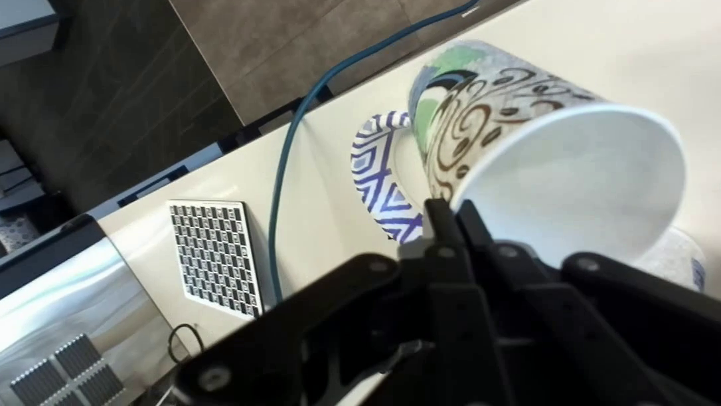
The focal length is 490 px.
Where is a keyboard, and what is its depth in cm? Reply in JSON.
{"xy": [216, 253], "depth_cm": 88.3}
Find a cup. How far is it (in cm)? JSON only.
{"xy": [587, 180], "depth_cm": 19.3}
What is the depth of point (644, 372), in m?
0.077
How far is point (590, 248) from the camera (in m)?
0.200
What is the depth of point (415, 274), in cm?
12.7
